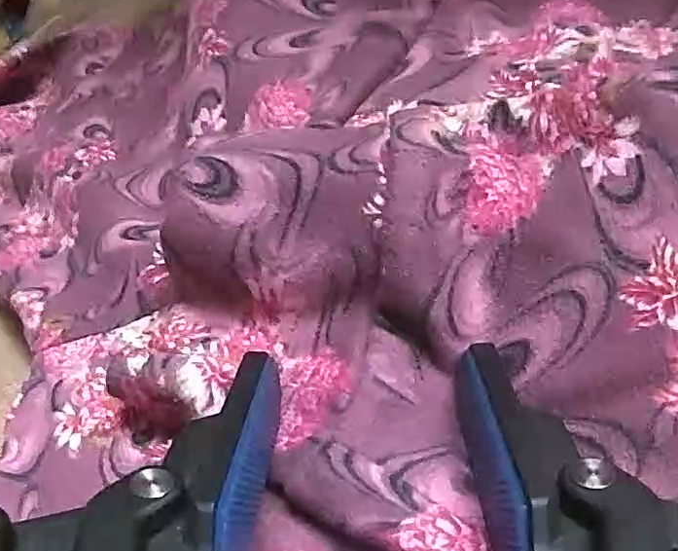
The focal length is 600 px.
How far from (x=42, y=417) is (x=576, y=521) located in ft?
0.41

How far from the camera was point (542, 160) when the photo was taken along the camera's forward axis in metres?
0.12

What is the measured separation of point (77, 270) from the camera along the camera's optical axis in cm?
17.6

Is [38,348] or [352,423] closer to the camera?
[352,423]

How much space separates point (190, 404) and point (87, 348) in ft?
0.14

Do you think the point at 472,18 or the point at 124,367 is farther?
the point at 472,18

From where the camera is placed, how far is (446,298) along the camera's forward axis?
120 millimetres

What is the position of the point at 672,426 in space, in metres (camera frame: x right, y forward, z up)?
(0.055, 0.086, -0.027)

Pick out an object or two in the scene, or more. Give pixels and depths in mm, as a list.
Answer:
- floral garment [644, 228]: 101 mm

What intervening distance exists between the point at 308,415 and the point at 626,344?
6.3 centimetres

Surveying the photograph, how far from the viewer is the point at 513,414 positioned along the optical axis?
0.308ft

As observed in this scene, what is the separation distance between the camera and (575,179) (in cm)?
11.4

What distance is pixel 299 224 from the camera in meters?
0.13

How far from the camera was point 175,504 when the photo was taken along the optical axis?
7.7cm

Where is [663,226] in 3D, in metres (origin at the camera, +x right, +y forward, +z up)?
(0.060, 0.099, 0.008)

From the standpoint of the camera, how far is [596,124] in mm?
116

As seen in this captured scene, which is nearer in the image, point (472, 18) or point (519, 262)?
point (519, 262)

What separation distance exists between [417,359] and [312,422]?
2.5 cm
